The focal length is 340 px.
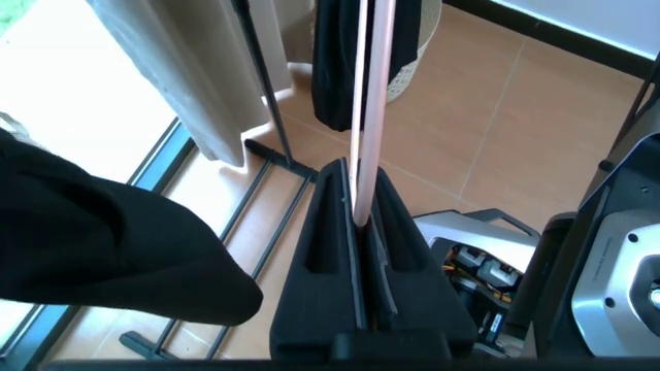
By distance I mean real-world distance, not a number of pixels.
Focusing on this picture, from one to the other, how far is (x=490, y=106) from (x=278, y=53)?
851 mm

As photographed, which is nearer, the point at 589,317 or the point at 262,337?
the point at 589,317

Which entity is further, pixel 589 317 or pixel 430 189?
pixel 430 189

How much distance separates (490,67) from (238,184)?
1.13m

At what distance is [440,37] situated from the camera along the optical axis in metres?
1.45

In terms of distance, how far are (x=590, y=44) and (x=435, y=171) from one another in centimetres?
84.1

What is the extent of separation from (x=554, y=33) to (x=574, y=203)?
0.72 m

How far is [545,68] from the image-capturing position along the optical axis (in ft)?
4.61

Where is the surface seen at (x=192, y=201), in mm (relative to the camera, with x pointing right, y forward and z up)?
(-497, 1216, -61)

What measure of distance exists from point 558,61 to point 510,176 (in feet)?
1.93

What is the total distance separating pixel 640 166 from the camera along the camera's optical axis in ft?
1.10

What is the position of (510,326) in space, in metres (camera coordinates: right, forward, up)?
(0.211, 0.391, -0.165)

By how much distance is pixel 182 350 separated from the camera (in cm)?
109.5

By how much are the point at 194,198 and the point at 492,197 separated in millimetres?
1087

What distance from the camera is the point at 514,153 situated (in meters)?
1.29

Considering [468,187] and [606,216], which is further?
[468,187]

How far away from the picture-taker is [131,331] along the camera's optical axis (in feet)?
3.63

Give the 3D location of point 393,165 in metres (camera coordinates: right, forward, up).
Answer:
(0.239, 1.268, 0.073)

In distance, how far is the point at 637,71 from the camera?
134.9 centimetres

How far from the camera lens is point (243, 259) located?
1.15 meters

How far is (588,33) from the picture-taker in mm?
1335
